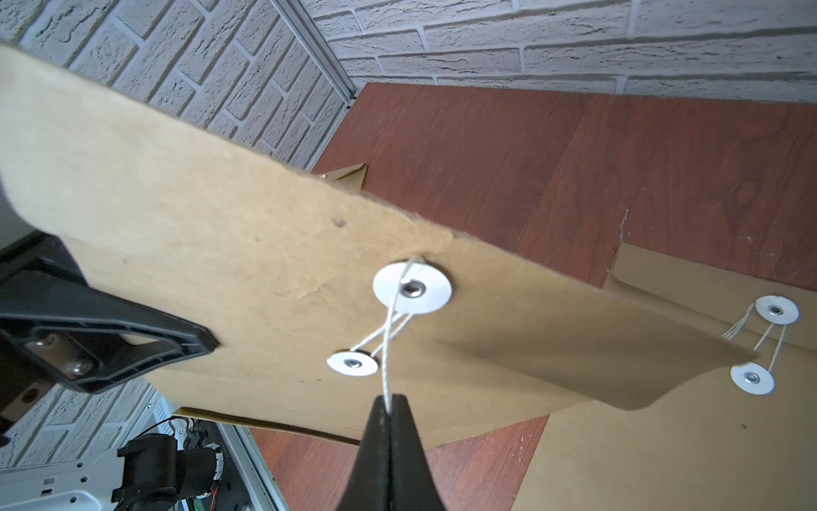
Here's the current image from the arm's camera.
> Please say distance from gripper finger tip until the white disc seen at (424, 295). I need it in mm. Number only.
42
